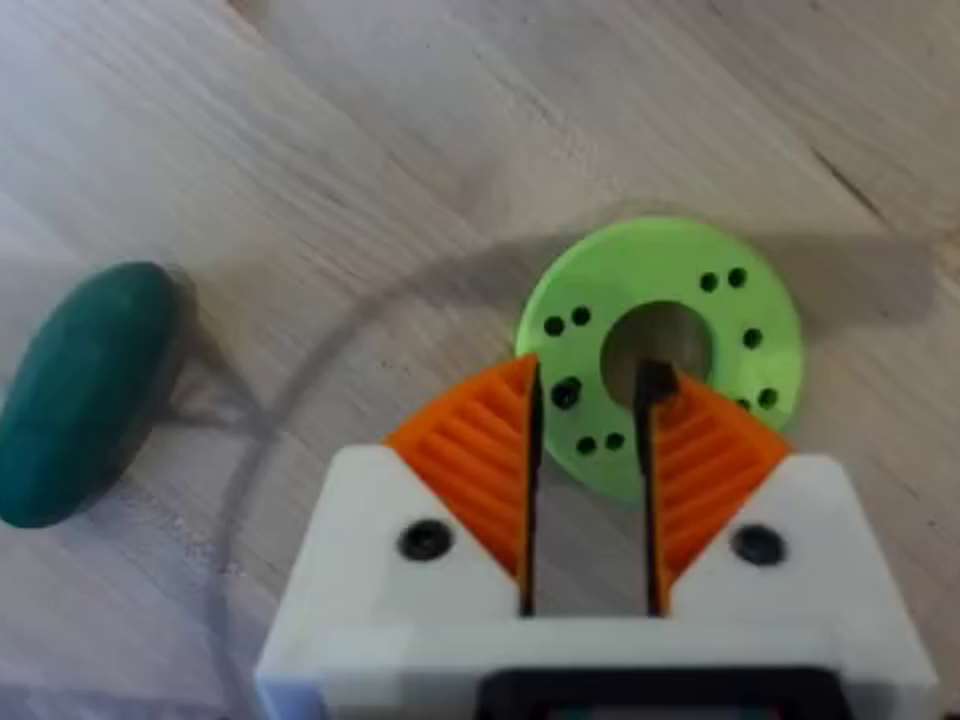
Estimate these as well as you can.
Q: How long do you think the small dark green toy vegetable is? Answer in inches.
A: 3.5 inches
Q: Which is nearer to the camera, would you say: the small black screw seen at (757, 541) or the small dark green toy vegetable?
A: the small black screw
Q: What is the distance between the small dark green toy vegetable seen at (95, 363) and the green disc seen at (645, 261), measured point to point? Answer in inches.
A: 6.2 inches
